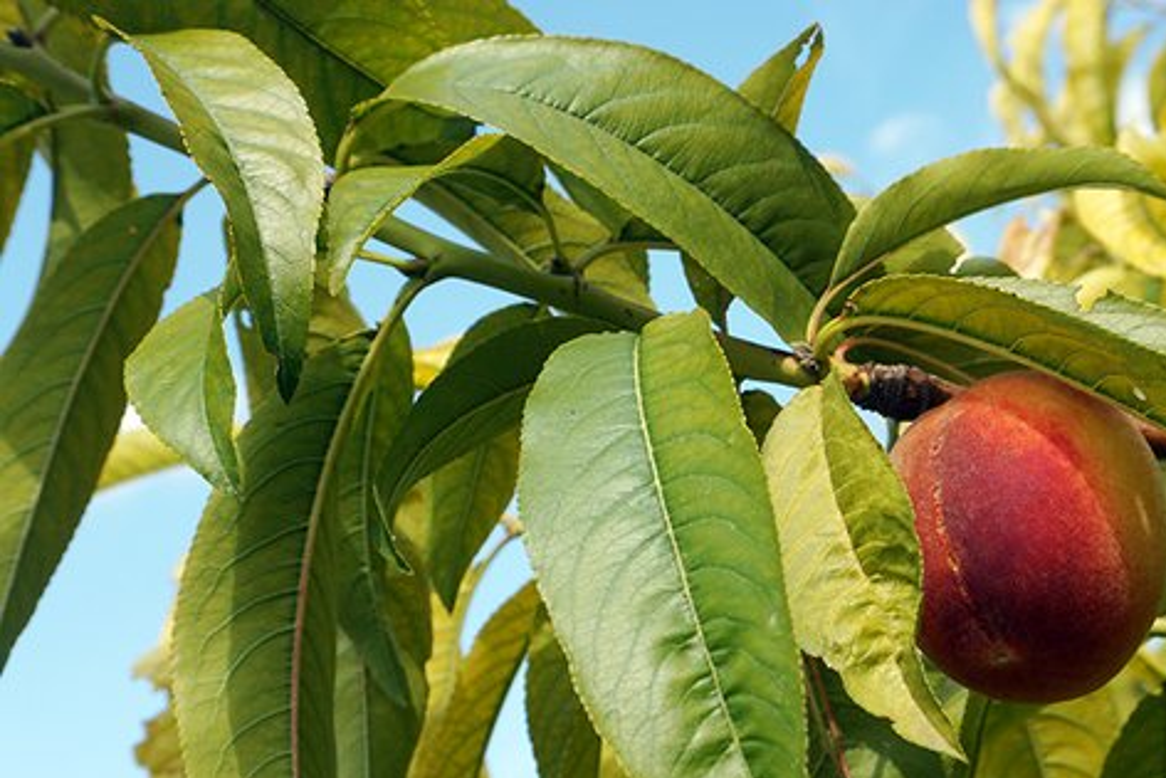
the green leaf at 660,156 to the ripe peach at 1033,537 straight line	10.1 cm
